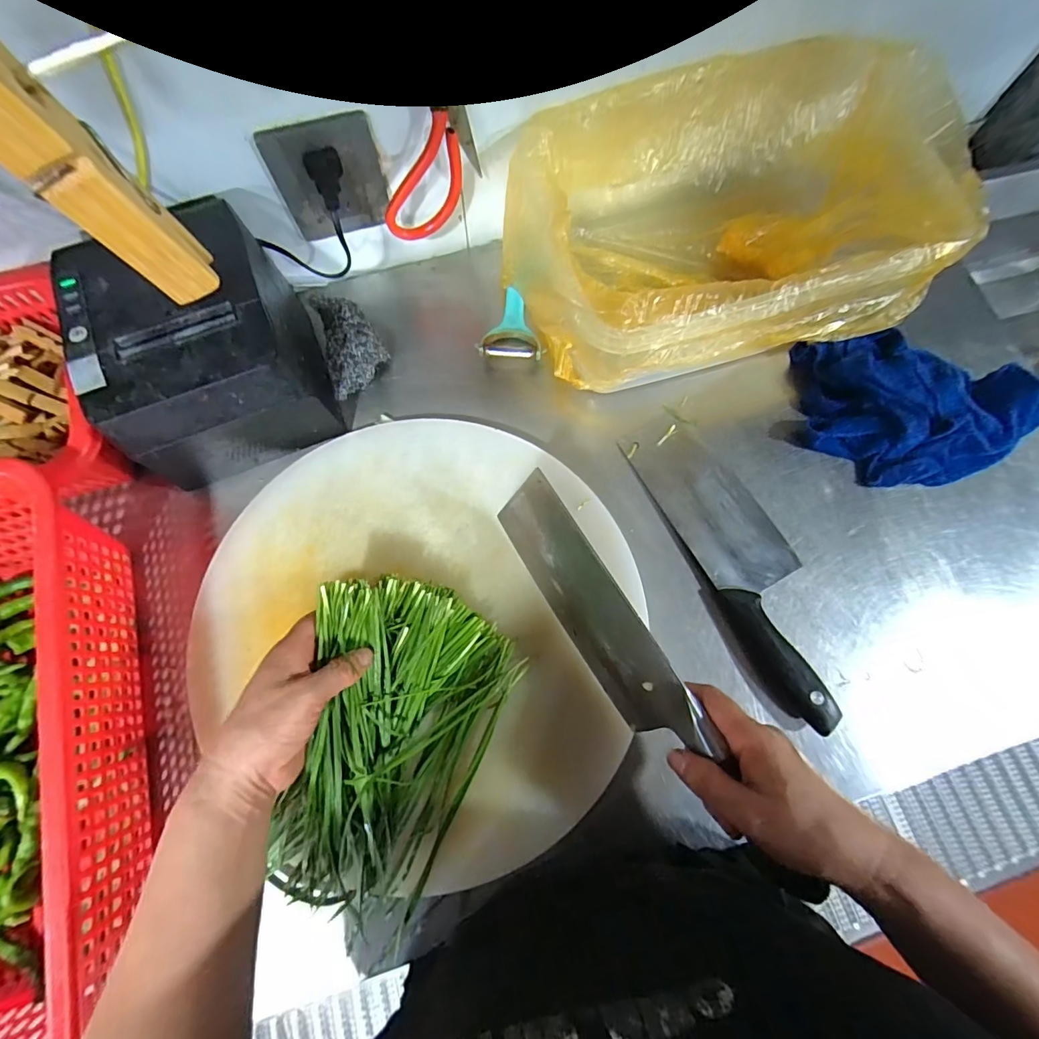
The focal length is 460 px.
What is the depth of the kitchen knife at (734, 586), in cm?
40.2
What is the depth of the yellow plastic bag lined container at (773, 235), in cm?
41.9
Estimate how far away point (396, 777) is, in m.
0.295
